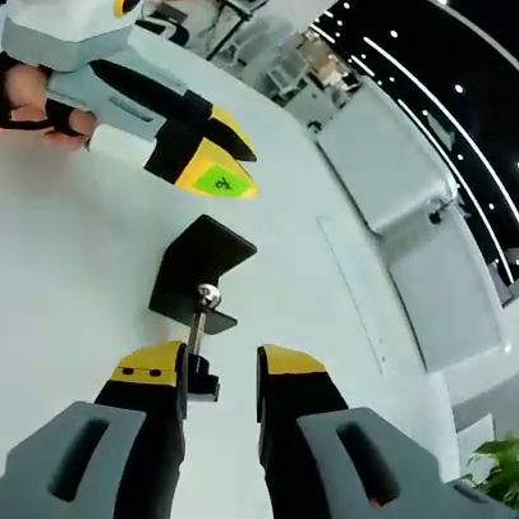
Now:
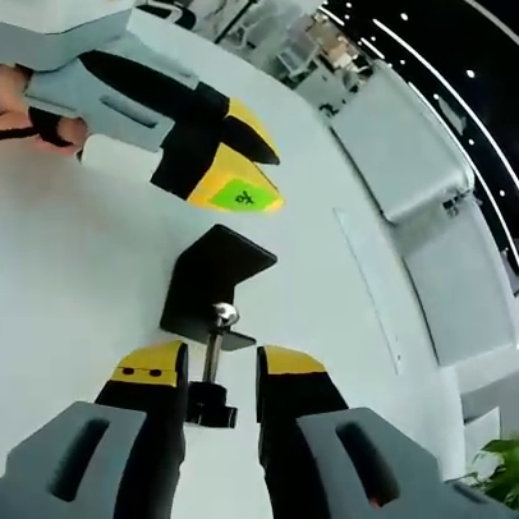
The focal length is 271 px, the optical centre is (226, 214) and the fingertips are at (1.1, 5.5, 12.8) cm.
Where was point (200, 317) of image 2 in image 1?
[185, 298]
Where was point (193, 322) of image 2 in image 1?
[179, 303]
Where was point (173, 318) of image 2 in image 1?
[160, 300]
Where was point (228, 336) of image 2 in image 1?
[212, 316]
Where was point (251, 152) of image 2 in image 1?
[230, 148]
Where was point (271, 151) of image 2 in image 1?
[248, 149]
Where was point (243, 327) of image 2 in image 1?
[225, 310]
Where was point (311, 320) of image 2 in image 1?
[294, 316]
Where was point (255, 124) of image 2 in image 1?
[234, 126]
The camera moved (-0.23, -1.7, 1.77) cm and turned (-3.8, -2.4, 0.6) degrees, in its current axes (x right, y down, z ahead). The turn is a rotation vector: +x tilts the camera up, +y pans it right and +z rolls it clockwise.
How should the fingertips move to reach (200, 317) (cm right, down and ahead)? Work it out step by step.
Match in image 1: (185, 298)
Lens distortion: small
Without the rotation = (185, 298) rotated by (3.8, 2.4, -0.6) degrees = (198, 279)
Shift in y = 279 - 317 = -38 px
Pixels from centre = 279 - 214 = 65 px
Depth = (focal length * move down - pixels from centre * move ahead) / shift = (271 * (-1.7) - 65 * 1.77) / (-38) = (-460.7 - 115.05) / (-38) = -575.75 / (-38) = 15.2 cm
Right of the camera ~ -1.6 cm
Down from the camera ~ 6.1 cm
Offset = (right, down, depth) - fingertips = (-1.6, 6.1, 15.2) - (1.1, 5.5, 12.8) = (-2.7, 0.6, 2.4) cm
Between the fingers? no
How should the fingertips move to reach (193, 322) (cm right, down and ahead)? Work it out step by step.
Match in image 1: (179, 303)
Lens distortion: small
Without the rotation = (179, 303) rotated by (3.8, 2.4, -0.6) degrees = (192, 283)
Shift in y = 283 - 322 = -39 px
Pixels from centre = 283 - 214 = 69 px
Depth = (focal length * move down - pixels from centre * move ahead) / shift = (271 * (-1.7) - 69 * 1.77) / (-39) = (-460.7 - 122.13) / (-39) = -582.83 / (-39) = 14.9 cm
Right of the camera ~ -1.9 cm
Down from the camera ~ 6.3 cm
Offset = (right, down, depth) - fingertips = (-1.9, 6.3, 14.9) - (1.1, 5.5, 12.8) = (-3.0, 0.8, 2.1) cm
Between the fingers? no
